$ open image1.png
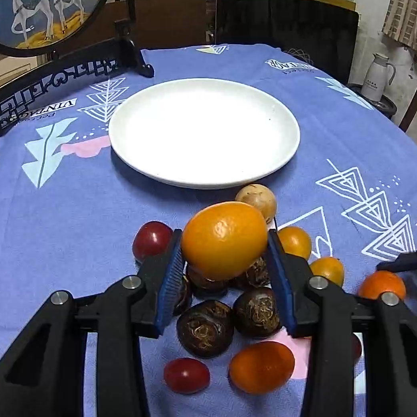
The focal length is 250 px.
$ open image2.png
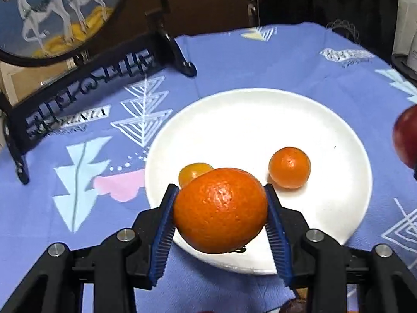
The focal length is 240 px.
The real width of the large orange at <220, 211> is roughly 4.1cm.
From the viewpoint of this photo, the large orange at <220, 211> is 8.9cm away.
